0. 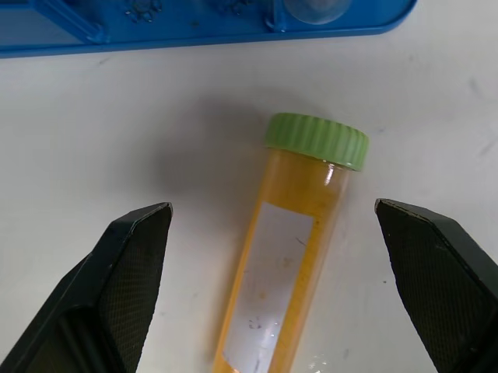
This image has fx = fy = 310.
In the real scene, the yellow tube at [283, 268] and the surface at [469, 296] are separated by 5.6 centimeters, point to point.
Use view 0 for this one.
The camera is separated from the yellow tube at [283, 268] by 10.6 centimeters.
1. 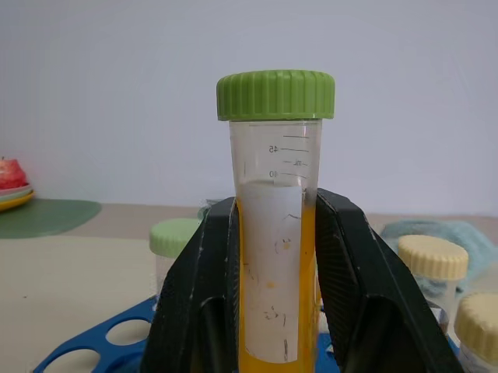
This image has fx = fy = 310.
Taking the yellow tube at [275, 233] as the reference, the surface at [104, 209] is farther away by 52.7 centimeters.
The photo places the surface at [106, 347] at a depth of 18.1 centimeters.
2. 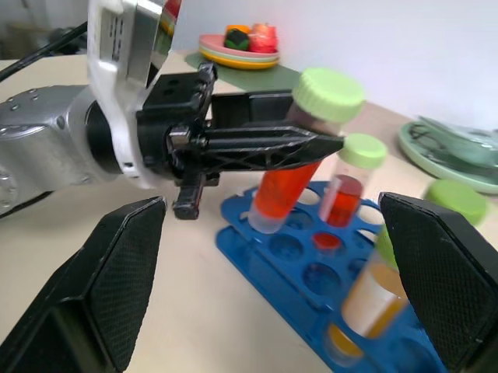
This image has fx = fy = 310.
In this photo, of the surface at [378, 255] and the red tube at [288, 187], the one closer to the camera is the surface at [378, 255].
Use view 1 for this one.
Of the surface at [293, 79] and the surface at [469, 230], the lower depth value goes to the surface at [293, 79].
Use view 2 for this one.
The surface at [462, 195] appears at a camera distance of 18.0 centimeters.
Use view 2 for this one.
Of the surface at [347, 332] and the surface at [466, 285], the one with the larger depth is the surface at [347, 332].
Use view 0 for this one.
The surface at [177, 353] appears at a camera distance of 13.6 centimeters.
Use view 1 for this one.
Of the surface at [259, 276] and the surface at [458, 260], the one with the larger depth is the surface at [458, 260].
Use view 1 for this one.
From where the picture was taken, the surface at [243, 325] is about 9.7 centimeters away.
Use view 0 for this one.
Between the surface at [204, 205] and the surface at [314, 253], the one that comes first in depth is the surface at [314, 253].
